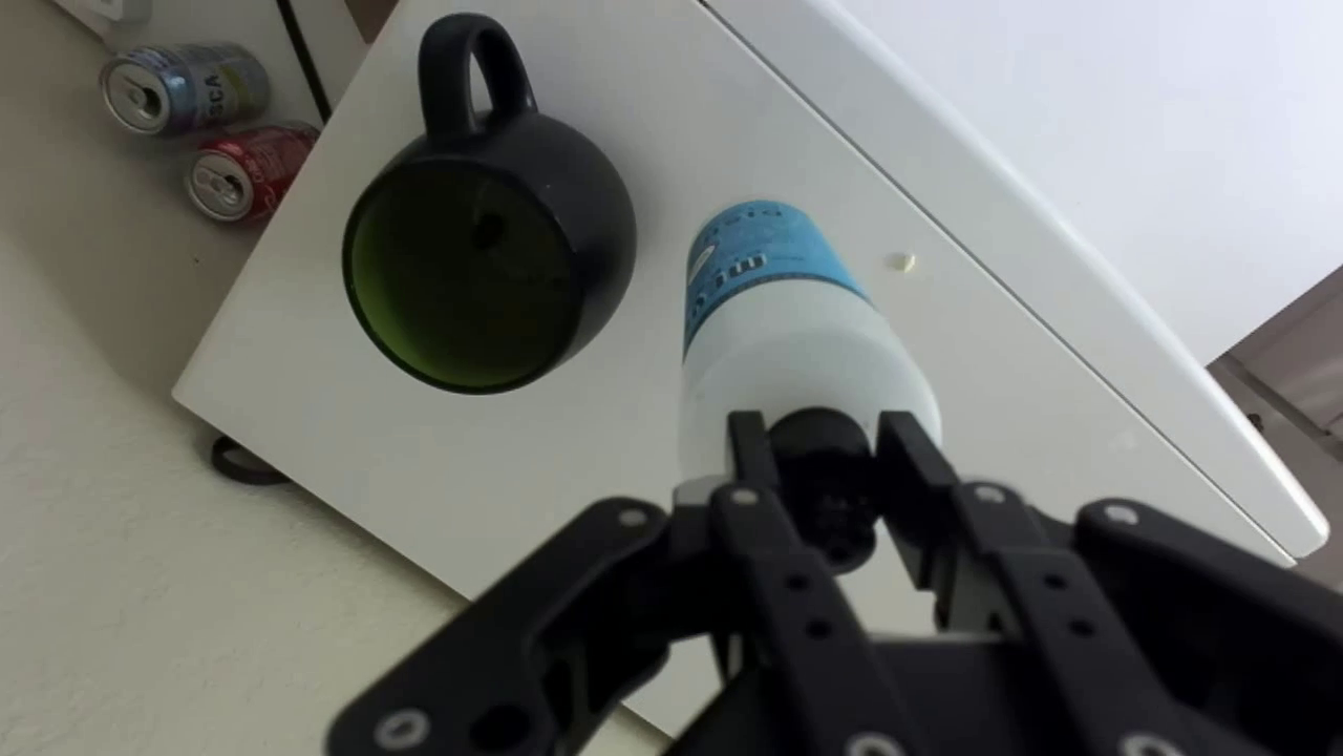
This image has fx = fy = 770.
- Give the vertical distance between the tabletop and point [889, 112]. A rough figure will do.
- About 0 centimetres
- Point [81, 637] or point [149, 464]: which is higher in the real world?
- Point [81, 637]
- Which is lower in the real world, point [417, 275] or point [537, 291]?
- Point [537, 291]
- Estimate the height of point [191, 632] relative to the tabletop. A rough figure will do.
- About 9 centimetres
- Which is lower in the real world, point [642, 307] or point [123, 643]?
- Point [642, 307]
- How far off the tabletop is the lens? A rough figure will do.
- About 36 centimetres
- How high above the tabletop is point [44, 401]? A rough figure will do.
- About 2 centimetres
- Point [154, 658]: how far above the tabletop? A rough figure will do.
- About 11 centimetres
